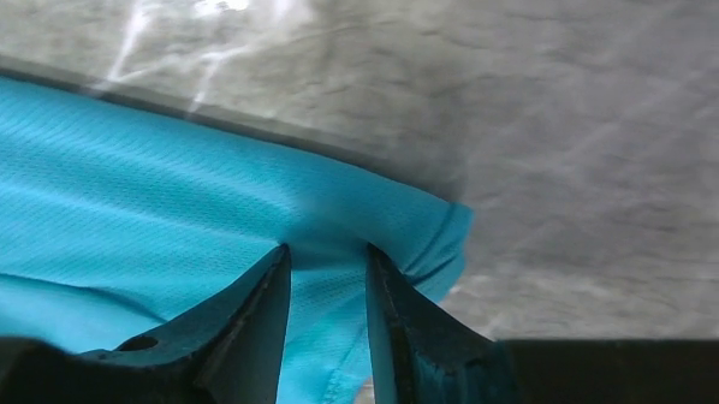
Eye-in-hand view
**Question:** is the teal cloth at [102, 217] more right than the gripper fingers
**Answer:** no

